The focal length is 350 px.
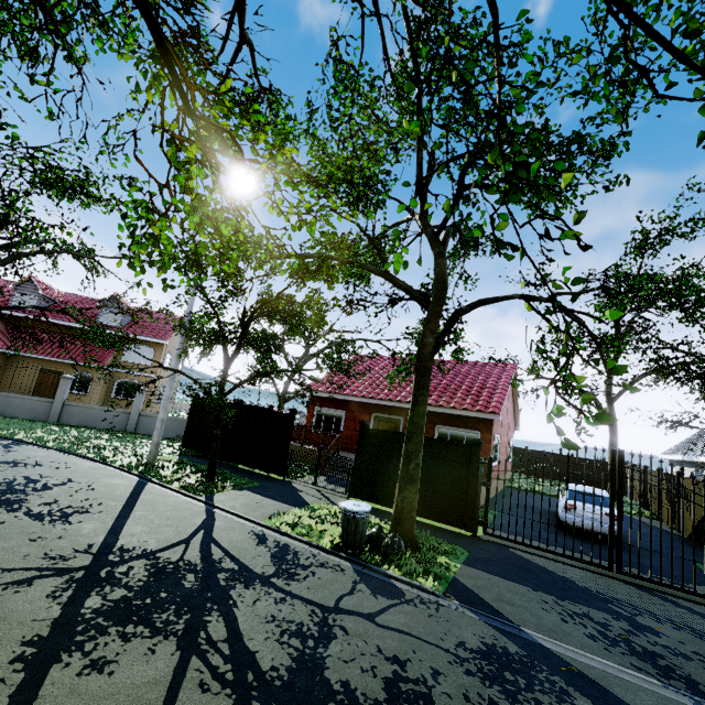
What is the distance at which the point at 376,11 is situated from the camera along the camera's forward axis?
7109 mm

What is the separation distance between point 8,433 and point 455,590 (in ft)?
55.8

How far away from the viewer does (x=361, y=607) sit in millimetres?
5465

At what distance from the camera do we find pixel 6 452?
37.2 ft

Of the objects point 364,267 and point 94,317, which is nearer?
point 364,267

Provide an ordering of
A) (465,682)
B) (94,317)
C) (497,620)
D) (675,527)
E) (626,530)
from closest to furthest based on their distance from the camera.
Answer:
(465,682), (497,620), (626,530), (675,527), (94,317)

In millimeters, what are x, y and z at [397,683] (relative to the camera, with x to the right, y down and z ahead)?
(503, 3734, 3977)

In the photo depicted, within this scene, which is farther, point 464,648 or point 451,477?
point 451,477

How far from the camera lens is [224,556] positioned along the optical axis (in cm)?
643

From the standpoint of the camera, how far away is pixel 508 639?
207 inches

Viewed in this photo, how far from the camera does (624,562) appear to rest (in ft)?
31.0

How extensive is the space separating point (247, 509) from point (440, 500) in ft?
18.2

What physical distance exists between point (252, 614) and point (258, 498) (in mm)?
5804

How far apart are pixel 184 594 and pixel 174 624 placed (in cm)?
71

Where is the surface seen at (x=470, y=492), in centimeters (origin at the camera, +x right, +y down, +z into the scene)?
(340, 404, 1013)

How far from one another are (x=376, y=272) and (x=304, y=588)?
341 inches

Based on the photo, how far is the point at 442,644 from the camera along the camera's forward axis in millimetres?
4840

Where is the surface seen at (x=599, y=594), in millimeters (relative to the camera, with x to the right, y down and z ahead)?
(5064, 4952, 7219)

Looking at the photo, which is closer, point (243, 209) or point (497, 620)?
point (243, 209)

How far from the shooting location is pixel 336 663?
4.13 metres

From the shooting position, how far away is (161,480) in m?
11.0

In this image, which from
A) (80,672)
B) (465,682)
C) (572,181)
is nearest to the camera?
(80,672)

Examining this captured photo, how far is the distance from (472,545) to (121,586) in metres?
7.68
